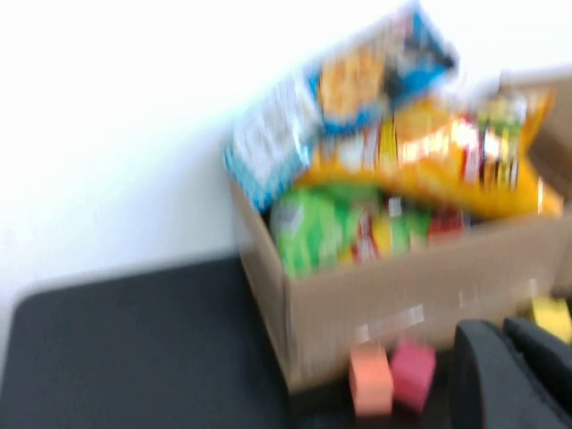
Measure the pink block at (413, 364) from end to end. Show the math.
Real size ≈ 6.0 cm
Edge pixels: (402, 403), (420, 344)
Apparent size = √((420 − 402)² + (403 − 344)²) = 62 px
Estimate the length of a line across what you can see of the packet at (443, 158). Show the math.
Real size ≈ 20.5 cm
Edge pixels: (312, 164), (525, 155)
Apparent size = √((525 − 312)² + (164 − 155)²) = 213 px
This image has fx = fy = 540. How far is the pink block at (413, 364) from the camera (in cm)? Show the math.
Distance from the camera = focal length × real size ÷ apparent size = 540 × 6.0 ÷ 62 = 52.3 cm
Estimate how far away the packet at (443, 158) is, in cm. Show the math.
Distance from the camera = focal length × real size ÷ apparent size = 540 × 20.5 ÷ 213 = 52.0 cm
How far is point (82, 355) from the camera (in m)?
0.595
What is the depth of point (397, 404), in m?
0.537
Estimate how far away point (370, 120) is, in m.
0.503
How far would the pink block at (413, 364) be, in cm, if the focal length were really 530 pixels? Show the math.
Distance from the camera = focal length × real size ÷ apparent size = 530 × 6.0 ÷ 62 = 51.3 cm
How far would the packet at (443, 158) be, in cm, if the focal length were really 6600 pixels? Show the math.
Distance from the camera = focal length × real size ÷ apparent size = 6600 × 20.5 ÷ 213 = 635.2 cm
